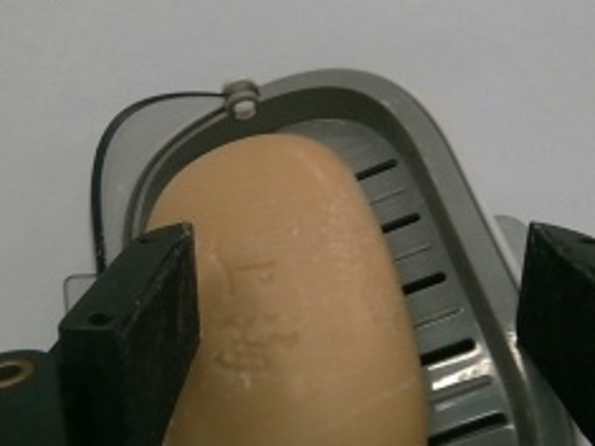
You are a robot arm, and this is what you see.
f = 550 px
(1) Checking: how far is the point at [353, 84] from my camera right now?
Solution: 14.4 cm
(2) Checking: how far is the point at [583, 209] from my camera right now?
Solution: 18.6 cm
(3) Checking: how far is the point at [517, 297] from my camera right now?
Solution: 10.0 cm
(4) Checking: how far is the point at [457, 34] from my camera right now?
Solution: 22.5 cm
(5) Checking: how far is the point at [535, 133] from my camera right now?
Solution: 20.1 cm
(6) Checking: how far is the point at [454, 193] from my camera right now?
Solution: 12.5 cm
